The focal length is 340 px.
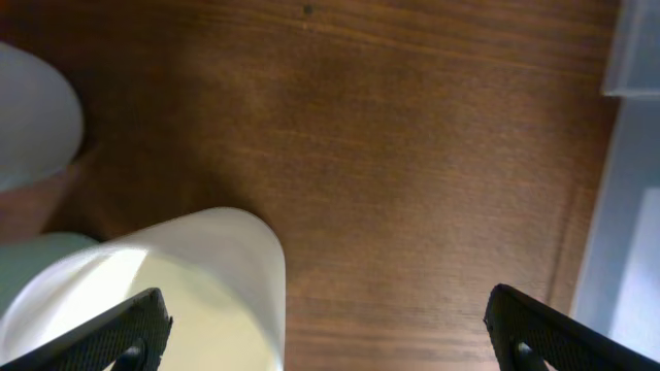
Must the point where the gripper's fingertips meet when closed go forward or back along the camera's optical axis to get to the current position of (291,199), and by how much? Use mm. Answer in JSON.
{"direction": "forward", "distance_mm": 71}

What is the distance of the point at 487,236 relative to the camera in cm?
16.9

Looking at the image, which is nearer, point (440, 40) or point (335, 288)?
point (440, 40)

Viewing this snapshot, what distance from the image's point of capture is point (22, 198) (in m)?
0.166

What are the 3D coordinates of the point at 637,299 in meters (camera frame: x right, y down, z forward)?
(0.161, 0.059, 0.175)

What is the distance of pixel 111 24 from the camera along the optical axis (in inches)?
5.96

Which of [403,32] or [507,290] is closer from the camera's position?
[507,290]

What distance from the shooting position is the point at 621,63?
0.154m

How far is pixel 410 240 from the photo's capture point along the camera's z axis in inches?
6.68

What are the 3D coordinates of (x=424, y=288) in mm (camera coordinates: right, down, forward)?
(48, 53, 174)

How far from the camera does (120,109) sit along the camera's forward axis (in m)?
0.158

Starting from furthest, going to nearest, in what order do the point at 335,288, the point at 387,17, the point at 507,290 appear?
the point at 335,288
the point at 387,17
the point at 507,290

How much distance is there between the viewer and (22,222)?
16.8 centimetres

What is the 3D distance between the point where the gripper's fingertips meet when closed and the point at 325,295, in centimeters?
8.3

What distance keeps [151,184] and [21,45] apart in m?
0.085

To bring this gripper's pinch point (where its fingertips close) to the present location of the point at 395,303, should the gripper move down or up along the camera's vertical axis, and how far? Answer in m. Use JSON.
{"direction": "down", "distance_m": 0.028}

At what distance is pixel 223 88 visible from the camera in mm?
156

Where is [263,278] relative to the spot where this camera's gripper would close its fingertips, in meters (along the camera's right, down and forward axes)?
(-0.021, -0.004, 0.011)

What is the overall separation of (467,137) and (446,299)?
0.084 meters

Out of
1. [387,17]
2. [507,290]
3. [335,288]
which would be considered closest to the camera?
[507,290]

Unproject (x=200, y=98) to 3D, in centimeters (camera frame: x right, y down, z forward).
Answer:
(-6.2, -4.2, 15.7)

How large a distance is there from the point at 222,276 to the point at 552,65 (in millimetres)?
168

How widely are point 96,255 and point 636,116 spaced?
0.729 feet

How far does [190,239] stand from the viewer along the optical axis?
3.75 inches

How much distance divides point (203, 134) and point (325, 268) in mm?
90

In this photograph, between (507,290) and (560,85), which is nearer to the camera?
(507,290)

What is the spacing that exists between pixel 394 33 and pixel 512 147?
78 mm
